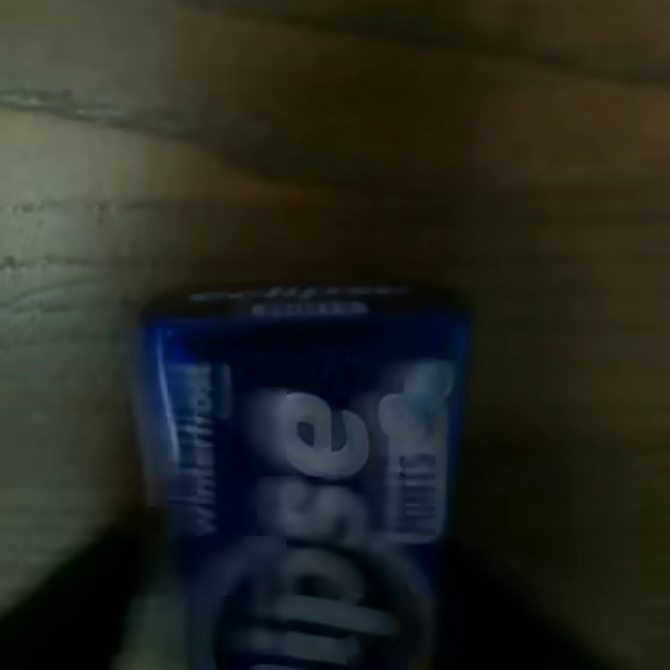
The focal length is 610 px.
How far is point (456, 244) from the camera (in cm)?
8.6
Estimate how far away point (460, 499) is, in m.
0.096
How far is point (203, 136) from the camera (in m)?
0.081
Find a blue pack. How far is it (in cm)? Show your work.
Location: (306, 464)
Opposite edges: (151, 478), (453, 478)
Size in the image = 453 - 151 = 302 px
Actual size ≈ 3.5 cm
Distance from the camera = focal length * actual size / size in the image = 610 * 3.5 / 302 = 7.1 cm
